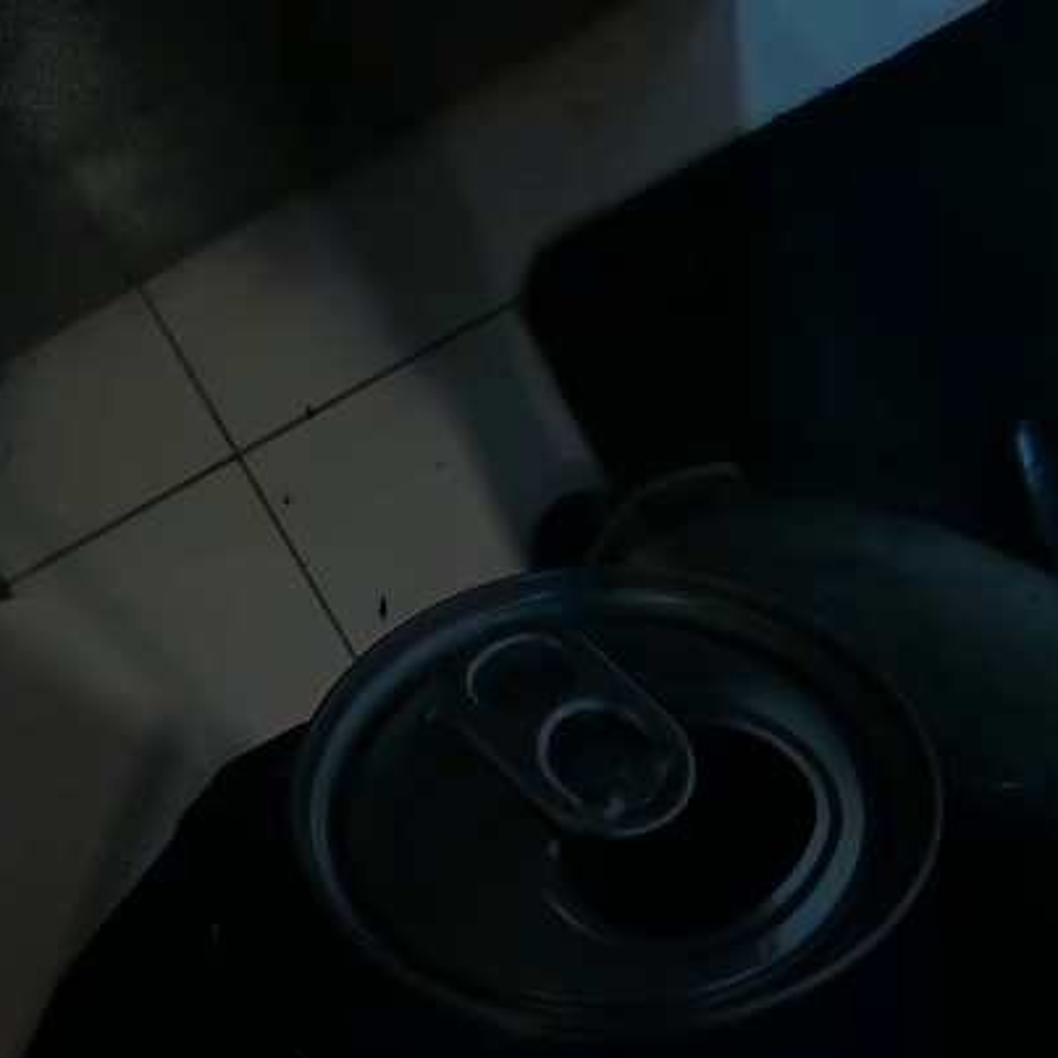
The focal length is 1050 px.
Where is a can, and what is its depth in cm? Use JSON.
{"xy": [610, 815], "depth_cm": 7.4}
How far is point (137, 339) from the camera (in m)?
0.538
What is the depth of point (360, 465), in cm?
54.8
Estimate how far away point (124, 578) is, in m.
0.560
